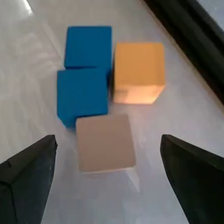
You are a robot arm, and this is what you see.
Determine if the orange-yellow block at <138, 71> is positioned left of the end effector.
No
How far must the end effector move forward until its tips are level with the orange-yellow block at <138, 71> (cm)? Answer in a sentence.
Depth-wise, along the approach, the orange-yellow block at <138, 71> lies in front of the fingers by 2.0 cm.
